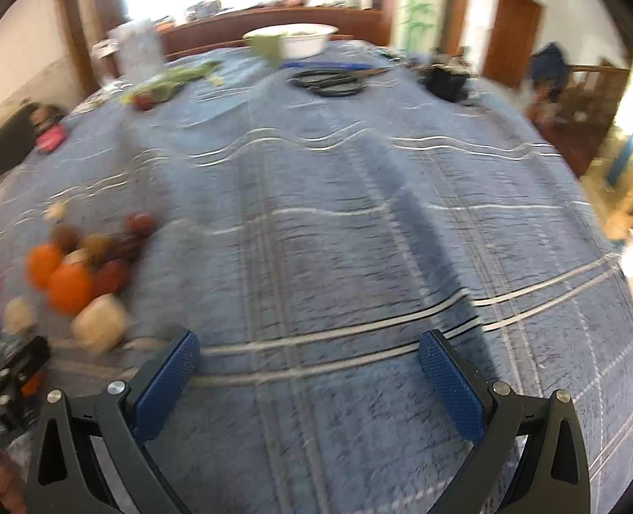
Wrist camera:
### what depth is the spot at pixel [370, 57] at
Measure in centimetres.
36.1 cm

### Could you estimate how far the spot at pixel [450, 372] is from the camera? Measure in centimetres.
7.9 cm

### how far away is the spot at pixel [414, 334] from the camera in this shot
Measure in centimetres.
11.5 cm

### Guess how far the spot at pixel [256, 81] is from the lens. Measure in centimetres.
28.1 cm

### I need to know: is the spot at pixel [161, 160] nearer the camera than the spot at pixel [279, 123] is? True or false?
True

